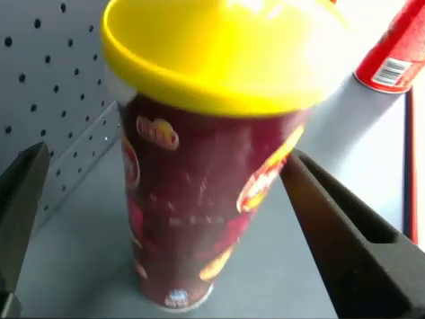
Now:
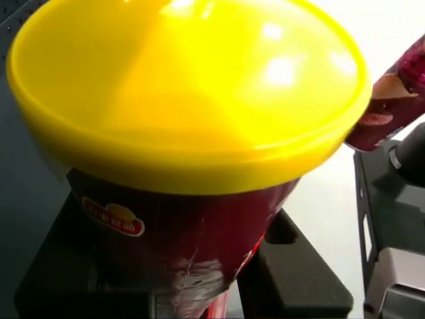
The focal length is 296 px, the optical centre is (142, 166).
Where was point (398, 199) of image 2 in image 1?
out of view
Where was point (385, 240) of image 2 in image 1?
out of view
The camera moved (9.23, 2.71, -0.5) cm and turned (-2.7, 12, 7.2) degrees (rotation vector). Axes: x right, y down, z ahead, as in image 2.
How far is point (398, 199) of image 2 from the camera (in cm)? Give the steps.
In image 1: out of view, so can't triangulate
Depth ≈ 42.5 cm
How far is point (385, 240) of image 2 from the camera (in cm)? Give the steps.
In image 1: out of view, so can't triangulate
Depth ≈ 38.9 cm
